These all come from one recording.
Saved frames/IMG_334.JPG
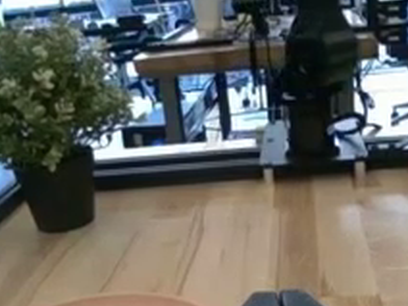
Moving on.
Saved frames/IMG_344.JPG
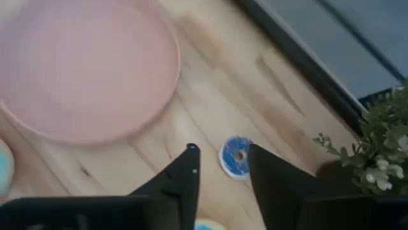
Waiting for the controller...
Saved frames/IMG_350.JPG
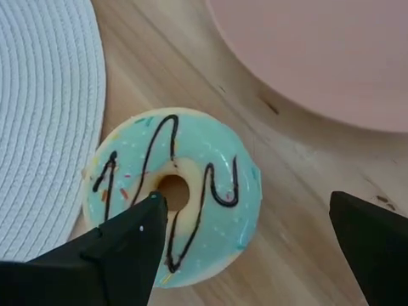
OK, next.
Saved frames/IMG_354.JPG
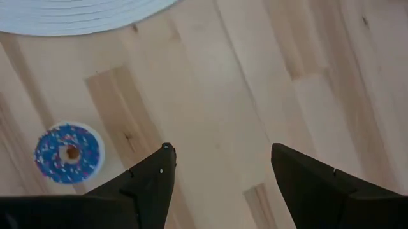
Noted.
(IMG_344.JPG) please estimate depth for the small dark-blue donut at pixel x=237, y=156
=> 25.1 cm
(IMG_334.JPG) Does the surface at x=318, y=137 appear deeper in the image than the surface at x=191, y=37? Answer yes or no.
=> No
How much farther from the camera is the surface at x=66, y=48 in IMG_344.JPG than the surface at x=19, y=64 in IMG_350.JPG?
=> 6.4 cm
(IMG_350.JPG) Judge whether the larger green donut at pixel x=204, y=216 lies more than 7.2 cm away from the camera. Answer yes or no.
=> Yes
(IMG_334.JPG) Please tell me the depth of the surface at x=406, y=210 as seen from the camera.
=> 62.0 cm
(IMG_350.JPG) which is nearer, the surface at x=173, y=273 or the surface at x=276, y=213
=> The surface at x=173, y=273
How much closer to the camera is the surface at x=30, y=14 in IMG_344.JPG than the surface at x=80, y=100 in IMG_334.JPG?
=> 40.0 cm
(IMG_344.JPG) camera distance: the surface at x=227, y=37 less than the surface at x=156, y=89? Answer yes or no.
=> No
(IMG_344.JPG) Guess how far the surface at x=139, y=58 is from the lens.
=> 25.1 cm
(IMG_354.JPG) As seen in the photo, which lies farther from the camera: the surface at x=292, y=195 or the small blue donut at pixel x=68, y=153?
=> The small blue donut at pixel x=68, y=153
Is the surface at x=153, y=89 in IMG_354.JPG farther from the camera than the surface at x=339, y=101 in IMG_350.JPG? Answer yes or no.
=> Yes
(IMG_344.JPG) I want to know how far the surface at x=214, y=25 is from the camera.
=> 29.2 cm
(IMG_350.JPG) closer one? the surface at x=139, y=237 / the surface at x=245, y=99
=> The surface at x=139, y=237
